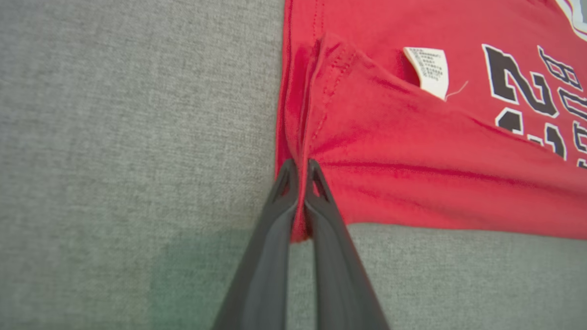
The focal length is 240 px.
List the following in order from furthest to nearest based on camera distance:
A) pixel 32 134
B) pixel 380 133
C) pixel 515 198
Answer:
pixel 515 198
pixel 380 133
pixel 32 134

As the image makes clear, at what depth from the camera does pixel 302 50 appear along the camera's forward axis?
0.113 meters

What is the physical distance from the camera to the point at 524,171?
14.1 centimetres

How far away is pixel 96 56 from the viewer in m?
0.086

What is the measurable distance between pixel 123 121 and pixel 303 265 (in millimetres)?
89

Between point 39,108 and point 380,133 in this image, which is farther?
point 380,133

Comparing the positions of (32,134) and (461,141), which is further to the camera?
(461,141)

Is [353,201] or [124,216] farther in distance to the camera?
[353,201]

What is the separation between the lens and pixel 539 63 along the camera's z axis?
0.590 ft

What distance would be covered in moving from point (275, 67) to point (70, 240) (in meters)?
0.101

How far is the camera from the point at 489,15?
0.171 meters

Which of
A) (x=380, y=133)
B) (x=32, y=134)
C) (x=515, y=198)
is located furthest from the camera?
(x=515, y=198)

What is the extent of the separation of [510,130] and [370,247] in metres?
0.129

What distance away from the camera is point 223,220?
0.304 feet

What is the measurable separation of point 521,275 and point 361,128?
0.434 ft

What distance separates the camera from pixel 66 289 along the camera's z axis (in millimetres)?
77

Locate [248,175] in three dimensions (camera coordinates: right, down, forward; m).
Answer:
(-0.018, 0.004, 0.097)

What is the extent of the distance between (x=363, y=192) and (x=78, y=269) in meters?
0.112

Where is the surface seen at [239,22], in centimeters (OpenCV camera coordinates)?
(-2.5, -6.4, 10.5)

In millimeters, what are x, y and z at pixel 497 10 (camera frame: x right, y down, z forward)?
(162, -123, 177)

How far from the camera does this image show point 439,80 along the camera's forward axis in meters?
0.127

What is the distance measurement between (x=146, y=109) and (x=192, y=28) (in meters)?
0.041

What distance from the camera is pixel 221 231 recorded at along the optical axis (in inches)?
3.63
